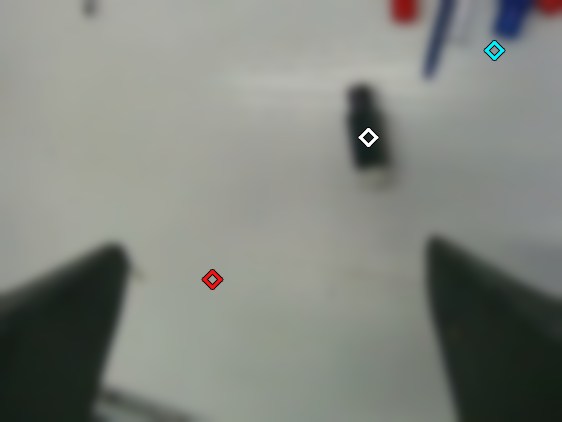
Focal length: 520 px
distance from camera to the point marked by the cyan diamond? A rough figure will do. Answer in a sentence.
From the lens, the point marked by the cyan diamond is about 7 in away.

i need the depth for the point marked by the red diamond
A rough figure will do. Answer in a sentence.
The distance between the lens and the point marked by the red diamond is 10 in.

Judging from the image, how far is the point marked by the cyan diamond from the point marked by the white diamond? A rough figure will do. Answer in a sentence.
In the real scene, the point marked by the cyan diamond and the point marked by the white diamond are separated by 2 in, point to point.

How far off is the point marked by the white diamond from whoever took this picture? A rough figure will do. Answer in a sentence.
The distance between the camera and the point marked by the white diamond comes out to 8 in.

